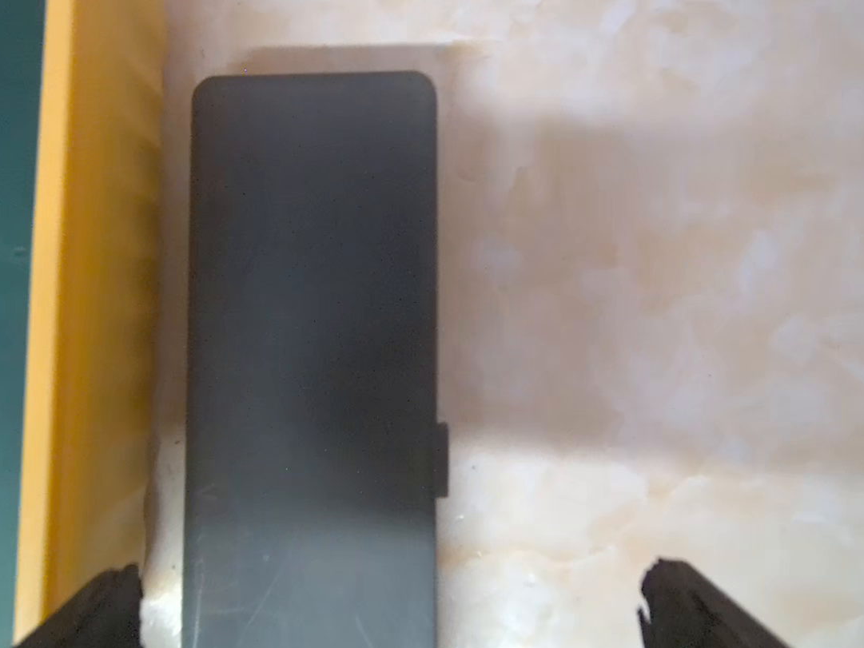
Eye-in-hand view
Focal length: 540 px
How far must the end effector move forward until its tips are level with the yellow bin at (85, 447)?
A. 3 centimetres B. 2 centimetres C. 6 centimetres
-> A
How should I move, left or right, to get my gripper in line with the yellow bin?
A. left B. right
-> A
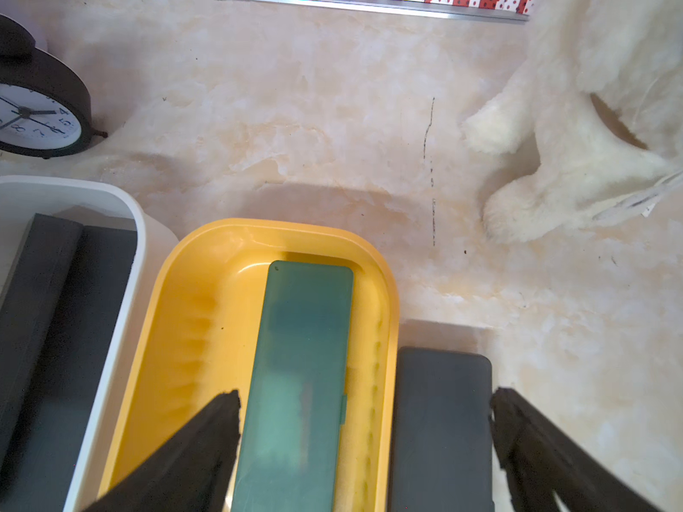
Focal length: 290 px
How far must the end effector move forward until its tips are level with the clock at (22, 107)?
A. 21 centimetres B. 36 centimetres
-> A
How should I move, left or right, to get my gripper in line with the white plush toy?
A. right B. left
-> A
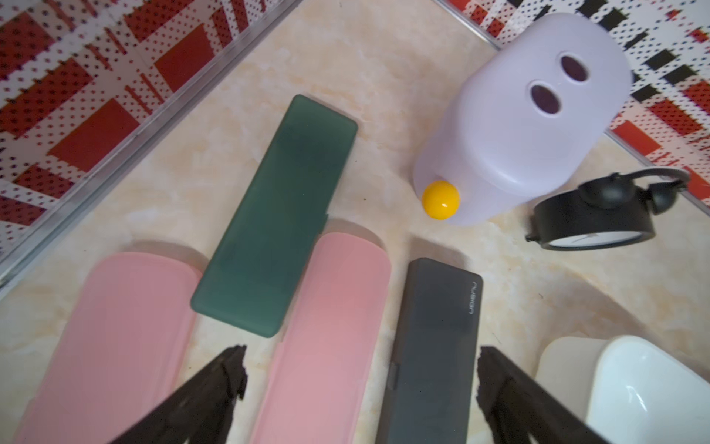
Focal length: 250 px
How far must the end effector move forward until its tips are level with the yellow ball?
A. 12 centimetres B. 8 centimetres
-> A
How should I move, left or right, to get my gripper in line with the dark green case at (245, 290)?
A. right B. left
-> B
